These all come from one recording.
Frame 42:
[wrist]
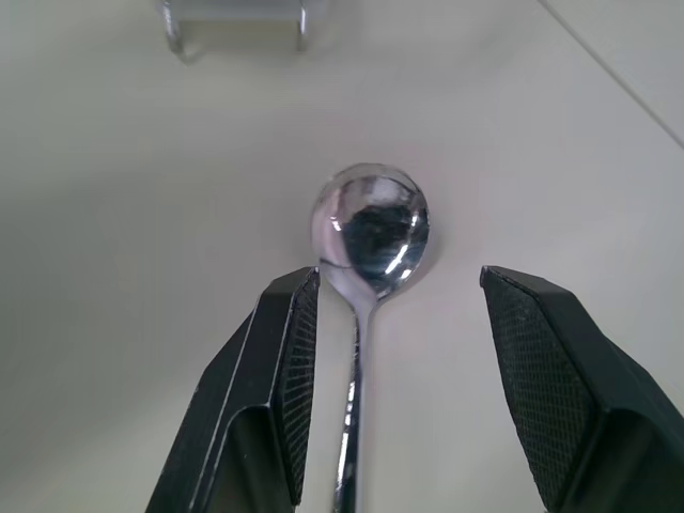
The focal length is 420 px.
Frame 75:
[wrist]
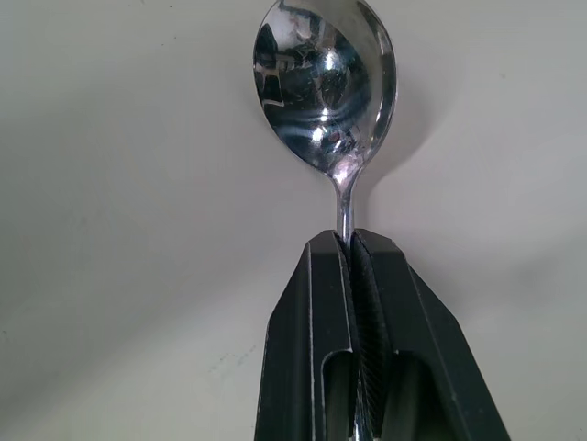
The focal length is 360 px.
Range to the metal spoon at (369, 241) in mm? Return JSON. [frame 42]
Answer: {"result_mm": 151}
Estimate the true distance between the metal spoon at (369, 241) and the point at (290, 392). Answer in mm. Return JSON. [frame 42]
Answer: {"result_mm": 91}
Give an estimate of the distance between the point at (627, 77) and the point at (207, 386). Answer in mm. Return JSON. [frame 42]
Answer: {"result_mm": 269}
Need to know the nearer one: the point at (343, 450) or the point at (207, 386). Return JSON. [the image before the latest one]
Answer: {"result": "point at (207, 386)"}
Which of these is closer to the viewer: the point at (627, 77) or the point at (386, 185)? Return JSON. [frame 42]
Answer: {"result": "point at (386, 185)"}
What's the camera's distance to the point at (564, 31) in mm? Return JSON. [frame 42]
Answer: {"result_mm": 234}
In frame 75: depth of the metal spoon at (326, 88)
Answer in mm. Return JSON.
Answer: {"result_mm": 100}
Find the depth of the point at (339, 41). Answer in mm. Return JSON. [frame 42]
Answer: {"result_mm": 200}
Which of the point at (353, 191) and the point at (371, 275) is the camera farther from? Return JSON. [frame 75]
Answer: {"result": "point at (353, 191)"}
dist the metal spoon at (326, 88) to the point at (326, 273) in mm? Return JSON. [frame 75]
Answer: {"result_mm": 55}
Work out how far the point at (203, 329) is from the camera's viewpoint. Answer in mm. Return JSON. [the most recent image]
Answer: {"result_mm": 104}
